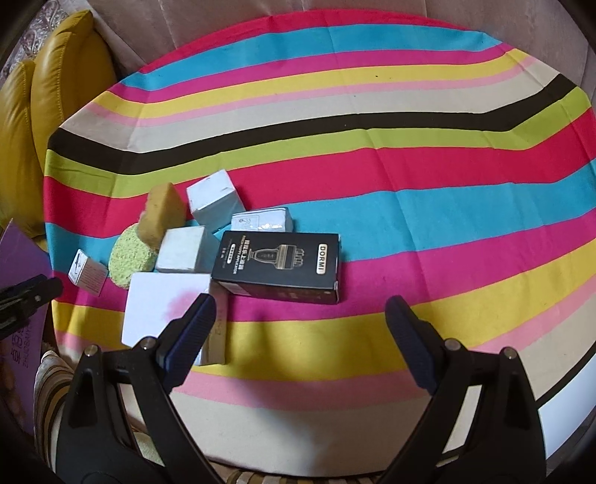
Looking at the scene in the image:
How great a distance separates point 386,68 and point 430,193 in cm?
27.6

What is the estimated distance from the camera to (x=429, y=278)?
0.159 meters

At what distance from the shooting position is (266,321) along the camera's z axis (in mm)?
166

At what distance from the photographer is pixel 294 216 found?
212 millimetres

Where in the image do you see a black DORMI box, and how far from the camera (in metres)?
(279, 265), 0.143 metres

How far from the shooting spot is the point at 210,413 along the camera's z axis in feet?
0.431

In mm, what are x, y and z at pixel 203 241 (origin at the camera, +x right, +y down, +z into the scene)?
(-76, 5, 173)

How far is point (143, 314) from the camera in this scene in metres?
0.145

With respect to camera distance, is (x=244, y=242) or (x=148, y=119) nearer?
(x=244, y=242)

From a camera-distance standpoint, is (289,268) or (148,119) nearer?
(289,268)

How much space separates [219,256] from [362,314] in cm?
11.0

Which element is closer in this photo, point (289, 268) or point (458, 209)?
point (289, 268)

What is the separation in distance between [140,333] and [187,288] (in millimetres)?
60

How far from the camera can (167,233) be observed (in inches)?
7.10

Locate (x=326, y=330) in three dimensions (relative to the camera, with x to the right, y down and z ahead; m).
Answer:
(0.020, 0.069, 0.156)

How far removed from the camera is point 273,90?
327 mm

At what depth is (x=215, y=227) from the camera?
0.677 feet

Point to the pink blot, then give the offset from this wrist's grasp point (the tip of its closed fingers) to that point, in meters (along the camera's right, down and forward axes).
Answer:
[182, 302], offset (-0.085, 0.012, 0.016)

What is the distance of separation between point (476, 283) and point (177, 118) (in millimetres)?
475
